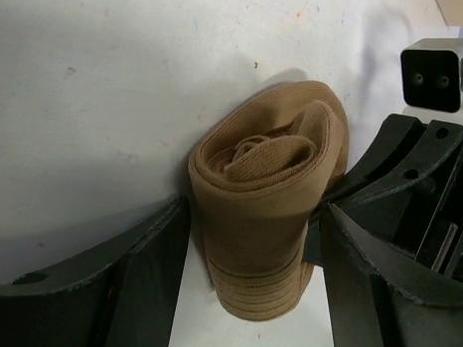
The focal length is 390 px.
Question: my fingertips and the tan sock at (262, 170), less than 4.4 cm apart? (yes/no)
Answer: yes

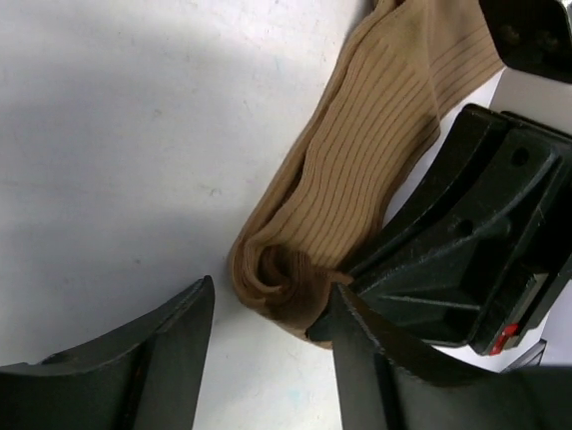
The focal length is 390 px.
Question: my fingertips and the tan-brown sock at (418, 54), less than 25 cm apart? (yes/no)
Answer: yes

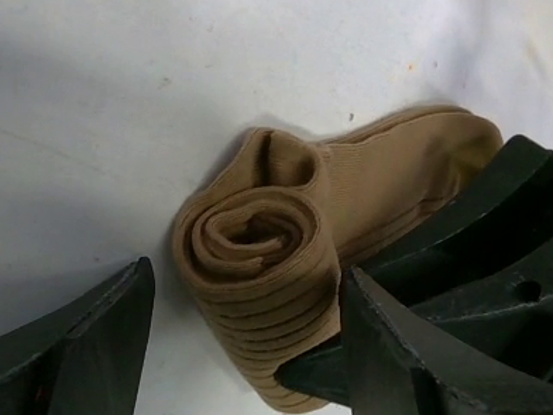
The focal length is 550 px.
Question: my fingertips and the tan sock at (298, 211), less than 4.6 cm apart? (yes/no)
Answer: yes

